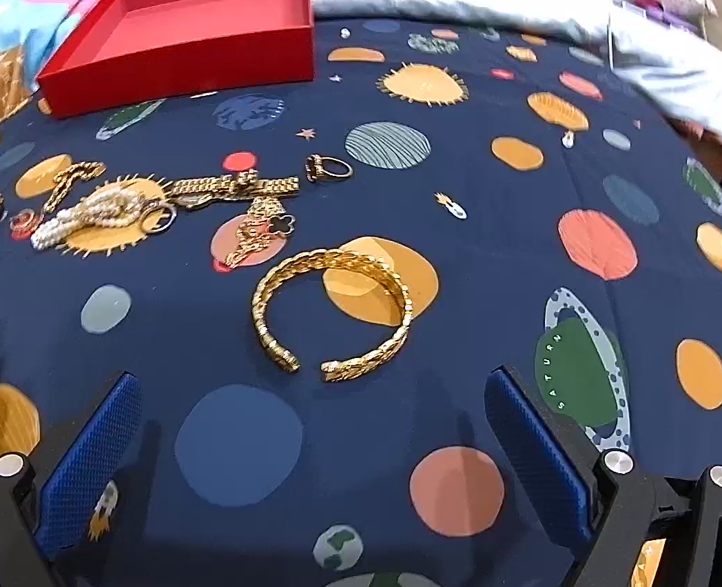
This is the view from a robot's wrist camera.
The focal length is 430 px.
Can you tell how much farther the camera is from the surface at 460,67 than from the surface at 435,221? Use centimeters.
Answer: Around 13.1 cm, I think.
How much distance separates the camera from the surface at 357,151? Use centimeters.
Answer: Close to 23.5 cm.
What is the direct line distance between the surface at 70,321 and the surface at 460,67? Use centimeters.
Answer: Straight line: 34.9 cm.
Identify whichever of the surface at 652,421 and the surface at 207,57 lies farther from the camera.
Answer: The surface at 207,57 is farther.
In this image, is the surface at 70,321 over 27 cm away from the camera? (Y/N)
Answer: N
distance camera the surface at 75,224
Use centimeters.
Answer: Roughly 18.4 cm from the viewpoint.
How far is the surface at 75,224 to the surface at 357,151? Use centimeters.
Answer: That's roughly 16.2 cm.
